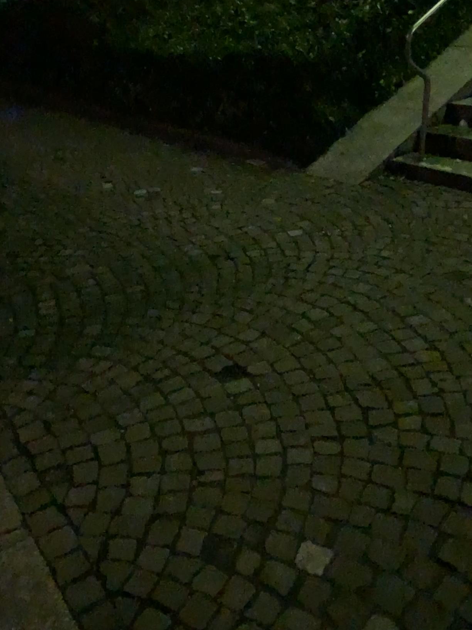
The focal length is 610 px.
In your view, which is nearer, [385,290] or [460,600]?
[460,600]

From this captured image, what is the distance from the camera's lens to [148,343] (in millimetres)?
2753

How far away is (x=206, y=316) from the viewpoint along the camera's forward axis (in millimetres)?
2909

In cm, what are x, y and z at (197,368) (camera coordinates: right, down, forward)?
(-16, 22, 252)

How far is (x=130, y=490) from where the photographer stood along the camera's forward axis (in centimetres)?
192

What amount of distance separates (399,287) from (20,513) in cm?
200

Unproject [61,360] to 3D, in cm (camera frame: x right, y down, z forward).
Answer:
(-77, 20, 270)

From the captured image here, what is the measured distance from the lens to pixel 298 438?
2075mm

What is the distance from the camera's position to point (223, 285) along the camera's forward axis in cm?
320

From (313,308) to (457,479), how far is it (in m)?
1.21

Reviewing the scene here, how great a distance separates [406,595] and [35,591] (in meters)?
0.96

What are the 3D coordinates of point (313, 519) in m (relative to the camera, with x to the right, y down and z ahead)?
(0.22, 0.59, 1.76)

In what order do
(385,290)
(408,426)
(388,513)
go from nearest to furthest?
(388,513) → (408,426) → (385,290)

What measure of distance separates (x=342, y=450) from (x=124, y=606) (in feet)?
2.73

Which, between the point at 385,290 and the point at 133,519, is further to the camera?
the point at 385,290

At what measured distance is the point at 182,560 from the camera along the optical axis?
1662 mm

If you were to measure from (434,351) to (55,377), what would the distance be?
1560 mm

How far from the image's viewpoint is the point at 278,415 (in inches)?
86.4

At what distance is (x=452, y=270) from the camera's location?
10.4 feet

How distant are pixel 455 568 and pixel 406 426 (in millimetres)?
567

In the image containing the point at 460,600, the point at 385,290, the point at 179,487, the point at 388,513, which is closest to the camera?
the point at 460,600

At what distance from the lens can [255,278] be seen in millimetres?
3235
